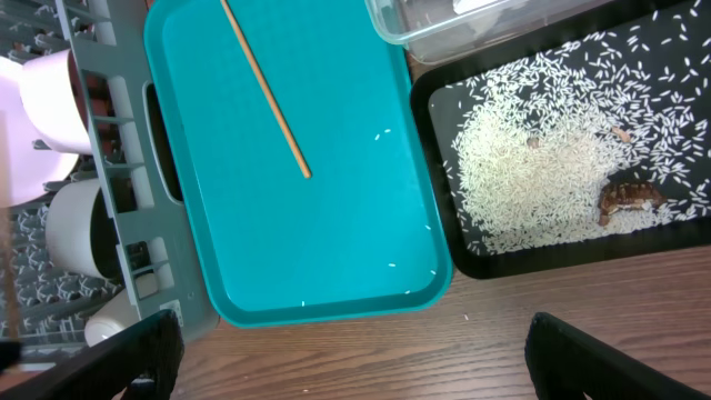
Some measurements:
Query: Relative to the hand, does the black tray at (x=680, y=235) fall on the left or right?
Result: right
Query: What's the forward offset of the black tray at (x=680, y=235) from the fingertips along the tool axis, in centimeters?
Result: approx. 17.2 centimeters
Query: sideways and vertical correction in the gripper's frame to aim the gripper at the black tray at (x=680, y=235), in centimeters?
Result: 25.5 centimeters to the right and 7.0 centimeters down
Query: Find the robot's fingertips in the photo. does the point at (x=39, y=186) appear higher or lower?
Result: higher
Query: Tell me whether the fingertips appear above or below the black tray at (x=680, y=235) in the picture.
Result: below
